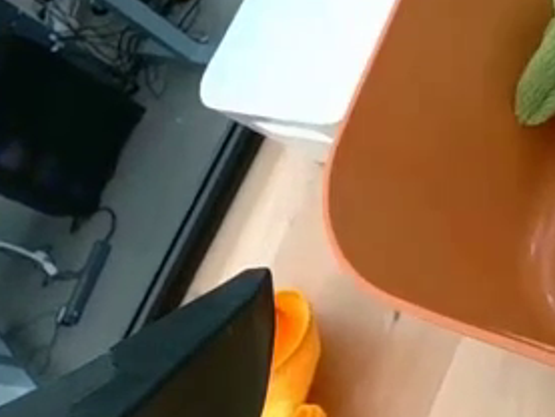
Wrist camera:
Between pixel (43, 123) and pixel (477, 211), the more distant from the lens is pixel (43, 123).
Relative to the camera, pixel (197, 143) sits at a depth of 8 feet.
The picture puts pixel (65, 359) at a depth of 8 feet.
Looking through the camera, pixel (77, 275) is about 8 feet away.
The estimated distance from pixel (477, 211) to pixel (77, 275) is 8 feet.
